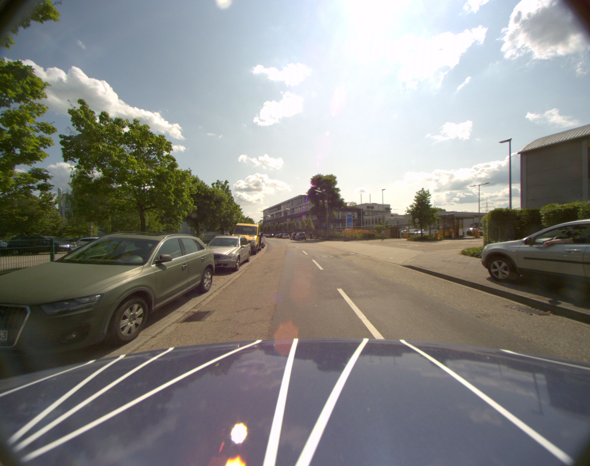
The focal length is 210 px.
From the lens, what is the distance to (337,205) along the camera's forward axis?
41.2 metres

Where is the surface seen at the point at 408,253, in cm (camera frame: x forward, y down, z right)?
(1444, 123, 782)

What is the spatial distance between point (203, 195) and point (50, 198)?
15.4 metres

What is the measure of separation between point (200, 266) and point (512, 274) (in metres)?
7.79

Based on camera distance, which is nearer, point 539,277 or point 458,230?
point 539,277

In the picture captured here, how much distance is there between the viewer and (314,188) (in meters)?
41.3

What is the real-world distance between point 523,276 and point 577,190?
53.5ft

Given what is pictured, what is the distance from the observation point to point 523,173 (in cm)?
1584

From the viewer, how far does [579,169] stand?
13454 millimetres

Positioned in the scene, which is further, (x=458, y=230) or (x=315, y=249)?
(x=458, y=230)

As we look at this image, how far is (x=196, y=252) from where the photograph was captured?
212 inches

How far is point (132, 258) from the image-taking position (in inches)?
187

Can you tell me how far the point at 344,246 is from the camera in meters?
23.0

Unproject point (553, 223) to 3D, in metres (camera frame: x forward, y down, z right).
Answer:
(8.46, -0.50, 10.51)

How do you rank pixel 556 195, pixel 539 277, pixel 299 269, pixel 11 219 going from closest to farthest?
pixel 539 277, pixel 299 269, pixel 556 195, pixel 11 219

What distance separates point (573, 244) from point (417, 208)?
25912 mm

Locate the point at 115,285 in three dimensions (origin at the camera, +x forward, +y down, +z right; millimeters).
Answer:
(2964, 722, -2579)

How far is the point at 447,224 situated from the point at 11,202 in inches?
1540

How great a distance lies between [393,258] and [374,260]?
1.19 m

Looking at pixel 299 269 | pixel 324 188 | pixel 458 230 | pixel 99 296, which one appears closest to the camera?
pixel 99 296

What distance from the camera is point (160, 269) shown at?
369 cm

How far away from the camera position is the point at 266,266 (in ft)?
35.4

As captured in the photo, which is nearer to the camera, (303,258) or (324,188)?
(303,258)
